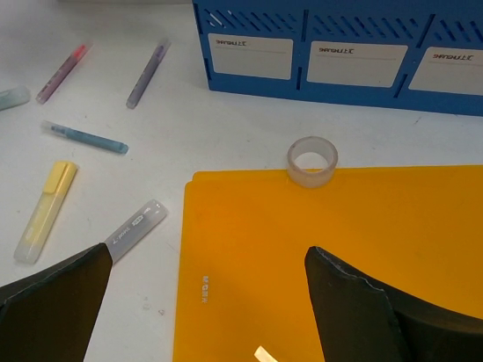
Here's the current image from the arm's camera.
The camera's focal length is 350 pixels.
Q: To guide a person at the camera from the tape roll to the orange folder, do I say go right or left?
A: Right.
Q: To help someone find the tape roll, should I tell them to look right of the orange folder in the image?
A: No.
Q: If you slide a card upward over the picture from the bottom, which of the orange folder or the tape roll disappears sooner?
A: The orange folder.
